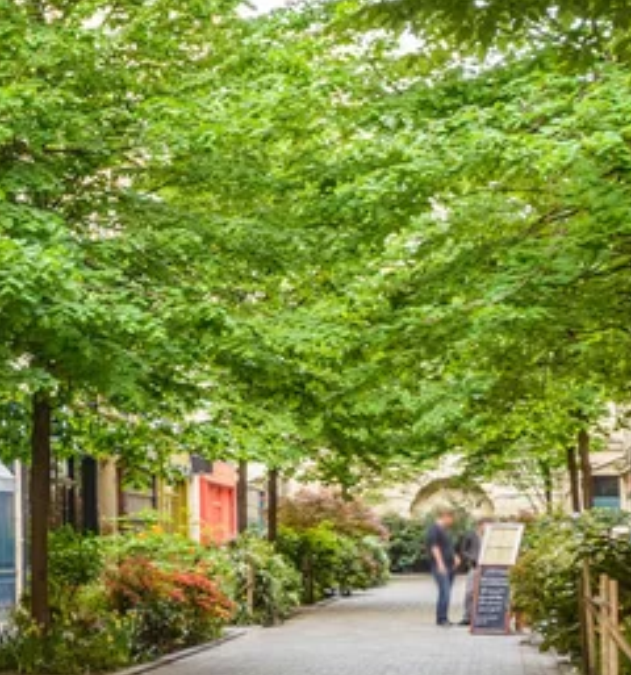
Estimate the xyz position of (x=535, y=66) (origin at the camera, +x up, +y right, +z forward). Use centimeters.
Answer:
(242, 197, 1298)

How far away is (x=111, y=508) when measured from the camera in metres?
31.7

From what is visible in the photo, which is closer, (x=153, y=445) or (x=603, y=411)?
(x=153, y=445)

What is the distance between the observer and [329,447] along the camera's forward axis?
90.3ft

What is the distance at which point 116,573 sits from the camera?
20423 millimetres

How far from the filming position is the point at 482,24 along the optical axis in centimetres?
633

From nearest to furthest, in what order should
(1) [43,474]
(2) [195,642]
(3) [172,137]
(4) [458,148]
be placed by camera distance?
(4) [458,148], (3) [172,137], (1) [43,474], (2) [195,642]

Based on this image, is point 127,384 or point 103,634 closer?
point 127,384

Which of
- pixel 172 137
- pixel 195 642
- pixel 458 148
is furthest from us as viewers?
pixel 195 642

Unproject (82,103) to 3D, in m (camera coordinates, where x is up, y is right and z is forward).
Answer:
(2.29, -2.28, 14.25)

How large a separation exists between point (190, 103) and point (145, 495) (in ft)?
71.2

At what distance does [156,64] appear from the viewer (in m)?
15.9

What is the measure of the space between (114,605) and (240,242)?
673 centimetres

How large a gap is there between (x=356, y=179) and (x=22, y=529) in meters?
18.1

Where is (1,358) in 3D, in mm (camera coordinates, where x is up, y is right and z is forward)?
(-210, -3037, 13879)

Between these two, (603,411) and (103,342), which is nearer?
(103,342)

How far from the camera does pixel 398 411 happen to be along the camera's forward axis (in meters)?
22.1

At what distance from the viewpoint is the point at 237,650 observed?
2157cm

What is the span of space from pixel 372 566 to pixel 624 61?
3724cm

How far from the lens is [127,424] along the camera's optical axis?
19269mm

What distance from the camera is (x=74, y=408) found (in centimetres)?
1857

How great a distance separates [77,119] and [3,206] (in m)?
1.10

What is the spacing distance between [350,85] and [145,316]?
3380 millimetres
